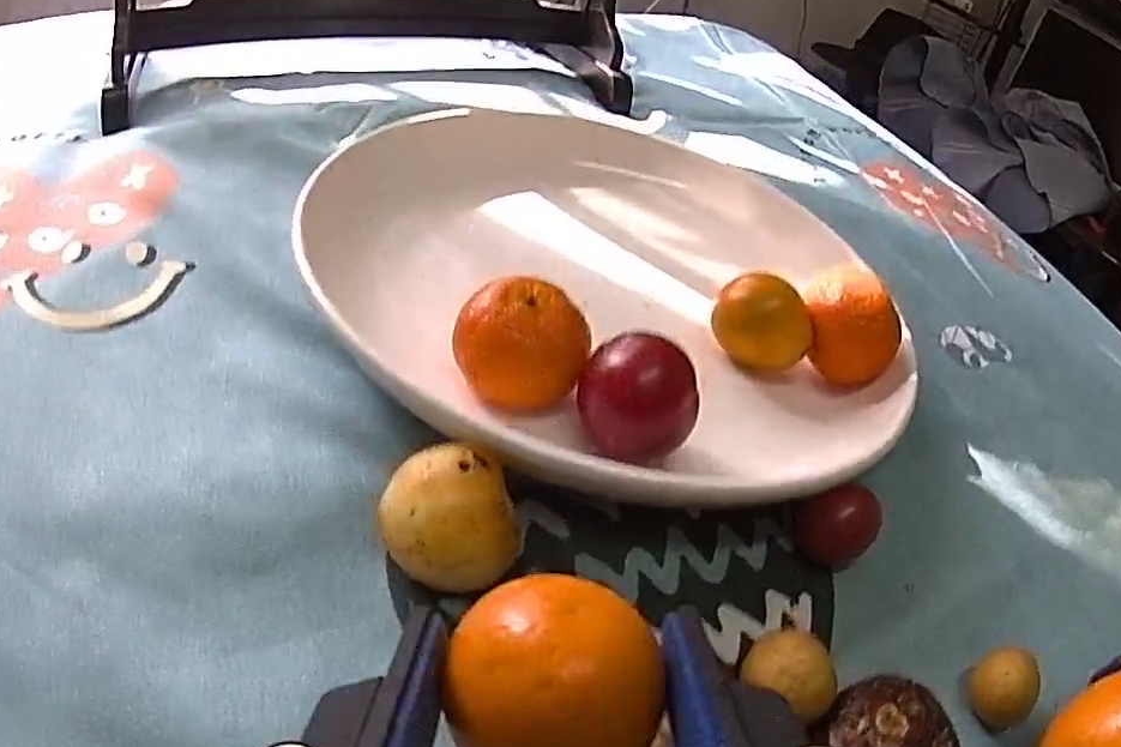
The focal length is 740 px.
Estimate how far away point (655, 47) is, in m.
0.62
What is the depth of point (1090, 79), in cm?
108.5
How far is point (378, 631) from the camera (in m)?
0.19
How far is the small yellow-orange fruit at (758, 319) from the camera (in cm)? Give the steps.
True size ≈ 4.1 cm
Edges: (732, 279), (791, 368)
Size in the image = √((791 - 732)² + (368 - 279)²) = 107 px
Distance = focal length · true size / size in the image = 740 · 4.1 / 107 = 28.4 cm
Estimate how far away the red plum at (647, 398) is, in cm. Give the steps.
True size ≈ 3.8 cm
Edges: (574, 398), (699, 398)
Size in the image = 699 - 574 = 125 px
Distance = focal length · true size / size in the image = 740 · 3.8 / 125 = 22.5 cm
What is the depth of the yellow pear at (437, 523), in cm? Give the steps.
True size ≈ 3.5 cm
Edges: (383, 542), (512, 499)
Size in the image = √((512 - 383)² + (542 - 499)²) = 136 px
Distance = focal length · true size / size in the image = 740 · 3.5 / 136 = 19.0 cm
